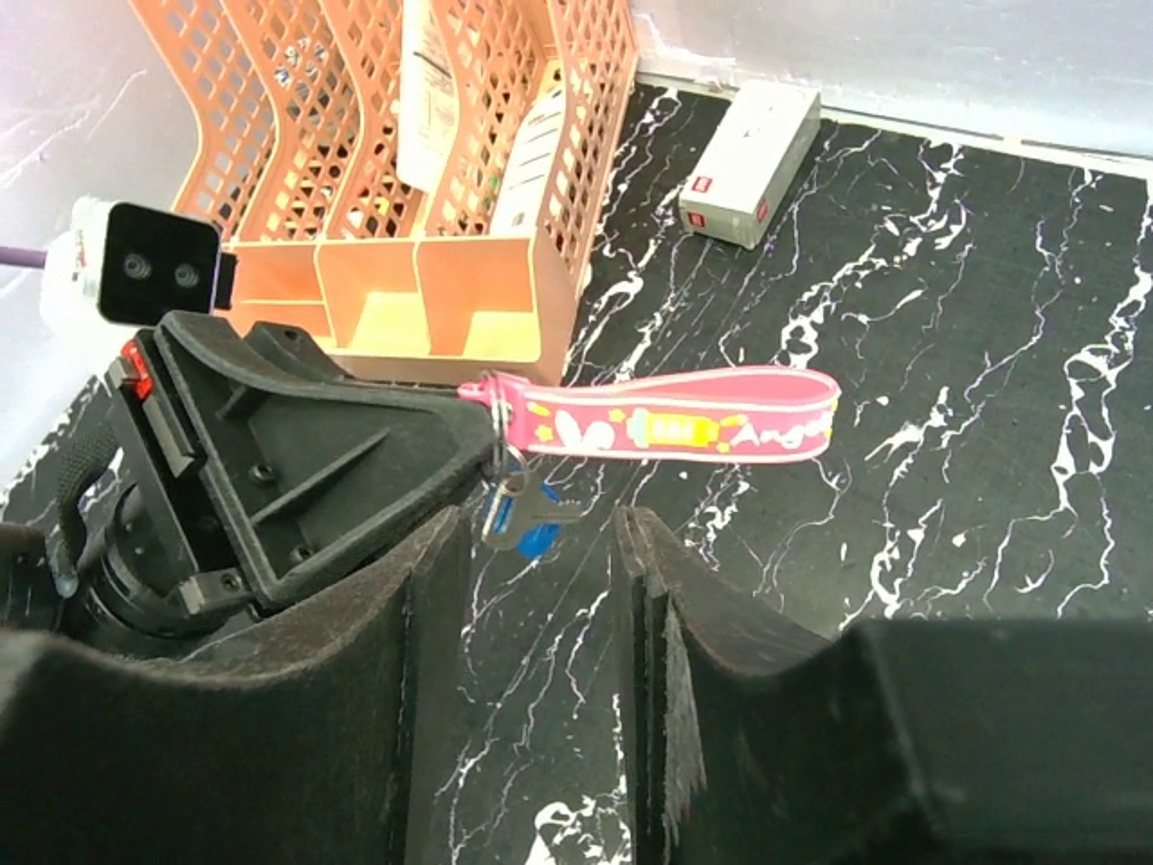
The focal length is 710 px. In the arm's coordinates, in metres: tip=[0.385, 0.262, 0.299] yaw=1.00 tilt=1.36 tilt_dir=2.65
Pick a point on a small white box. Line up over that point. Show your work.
Small white box: at (739, 184)
Going straight down, the gripper lands at: (718, 684)
Error right in the picture ~ 0.051 m
Error up in the picture ~ 0.308 m
Picture right, in the arm's axes = (cos(yaw), sin(yaw)) = (cos(1.00), sin(1.00)) = (0.540, 0.841)
Picture up, in the arm's axes = (-sin(yaw), cos(yaw)) = (-0.841, 0.540)
Move = error right * picture right + error up * picture up = 0.051 * (0.540, 0.841) + 0.308 * (-0.841, 0.540) = (-0.231, 0.209) m
Target = tip + move = (0.385, 0.262) + (-0.231, 0.209) = (0.154, 0.471) m
Distance to move = sqrt((-0.231)**2 + 0.209**2) = 0.312 m
Already lined up (within 0.02 m)? 0.312 >= 0.02, so no
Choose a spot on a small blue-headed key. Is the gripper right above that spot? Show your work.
Small blue-headed key: at (526, 514)
Going straight down, the gripper lands at: (718, 684)
Error right in the picture ~ -0.020 m
Error up in the picture ~ 0.018 m
Picture right, in the arm's axes = (cos(yaw), sin(yaw)) = (cos(1.00), sin(1.00)) = (0.540, 0.841)
Picture up, in the arm's axes = (-sin(yaw), cos(yaw)) = (-0.841, 0.540)
Move = error right * picture right + error up * picture up = -0.020 * (0.540, 0.841) + 0.018 * (-0.841, 0.540) = (-0.026, -0.007) m
Target = tip + move = (0.385, 0.262) + (-0.026, -0.007) = (0.359, 0.255) m
Distance to move = sqrt((-0.026)**2 + (-0.007)**2) = 0.027 m
Lined up (within 0.02 m)? 0.027 >= 0.02, so no
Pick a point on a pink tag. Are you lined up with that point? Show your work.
Pink tag: at (746, 413)
Going straight down, the gripper lands at: (718, 684)
Error right in the picture ~ 0.044 m
Error up in the picture ~ 0.033 m
Picture right, in the arm's axes = (cos(yaw), sin(yaw)) = (cos(1.00), sin(1.00)) = (0.540, 0.841)
Picture up, in the arm's axes = (-sin(yaw), cos(yaw)) = (-0.841, 0.540)
Move = error right * picture right + error up * picture up = 0.044 * (0.540, 0.841) + 0.033 * (-0.841, 0.540) = (-0.004, 0.055) m
Target = tip + move = (0.385, 0.262) + (-0.004, 0.055) = (0.381, 0.317) m
Distance to move = sqrt((-0.004)**2 + 0.055**2) = 0.055 m
Lined up (within 0.02 m)? 0.055 >= 0.02, so no
